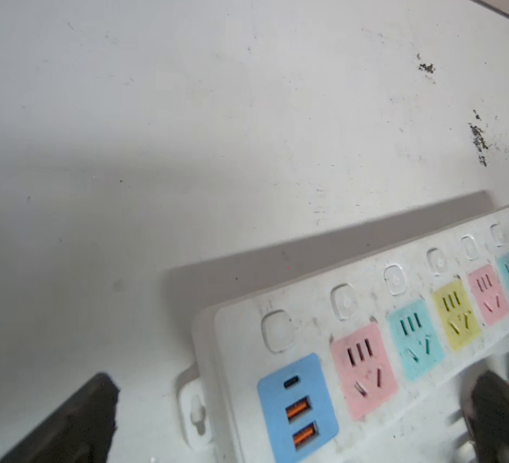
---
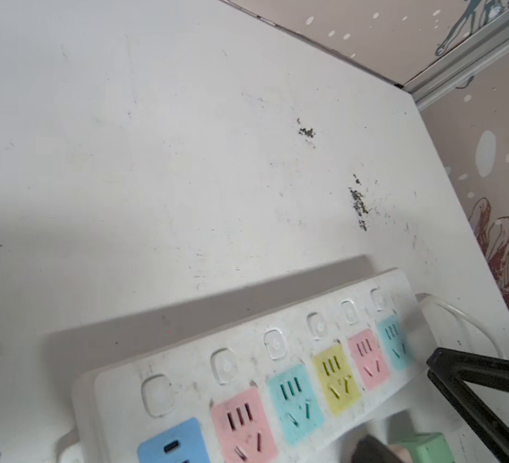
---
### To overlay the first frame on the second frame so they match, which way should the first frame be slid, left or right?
Left.

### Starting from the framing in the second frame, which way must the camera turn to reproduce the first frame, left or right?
Left.

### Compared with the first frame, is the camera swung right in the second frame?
Yes.

